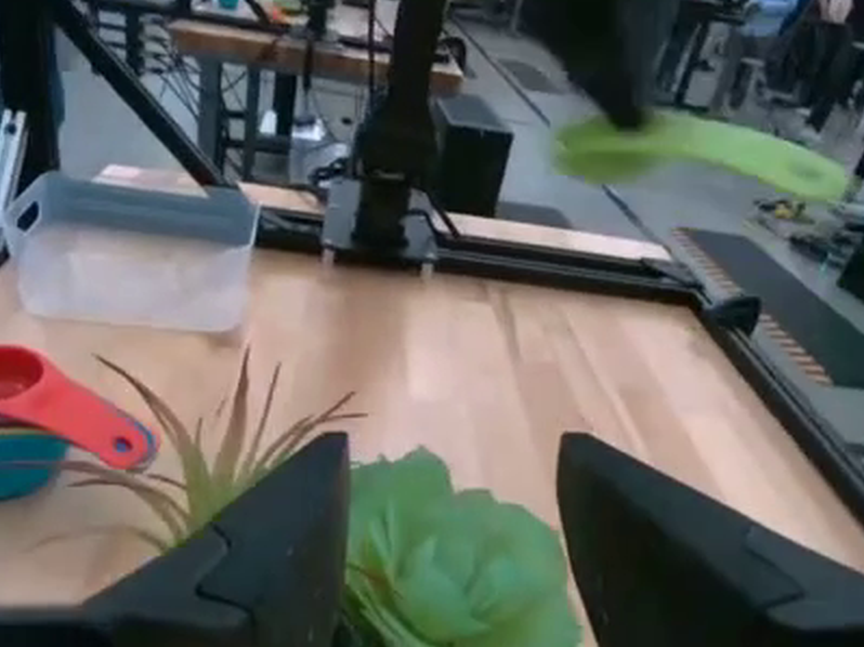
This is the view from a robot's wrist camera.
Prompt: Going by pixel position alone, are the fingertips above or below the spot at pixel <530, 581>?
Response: Above.

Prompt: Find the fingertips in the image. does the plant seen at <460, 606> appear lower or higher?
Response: Lower.

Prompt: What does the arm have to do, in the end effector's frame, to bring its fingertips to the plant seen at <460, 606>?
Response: Right by 0.9 cm, then down by 8.4 cm, then forward by 7.0 cm.

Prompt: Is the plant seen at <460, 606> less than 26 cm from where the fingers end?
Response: Yes.

